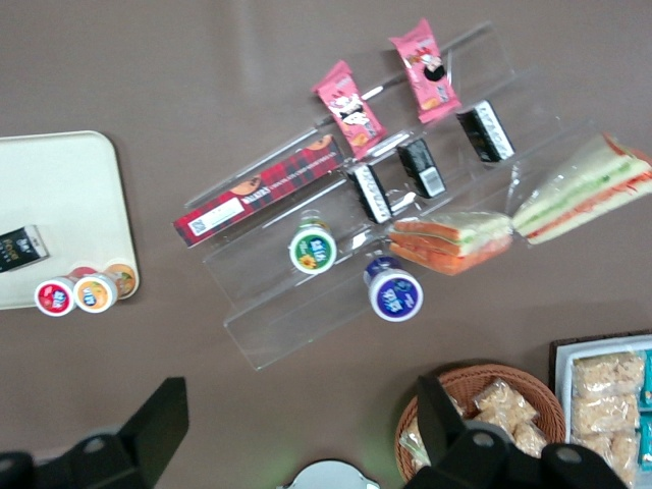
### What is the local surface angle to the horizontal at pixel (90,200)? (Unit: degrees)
0°.

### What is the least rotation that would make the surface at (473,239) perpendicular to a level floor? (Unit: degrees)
47°.

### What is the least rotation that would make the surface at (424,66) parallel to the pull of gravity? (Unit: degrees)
89°.

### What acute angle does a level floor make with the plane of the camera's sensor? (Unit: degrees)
12°.

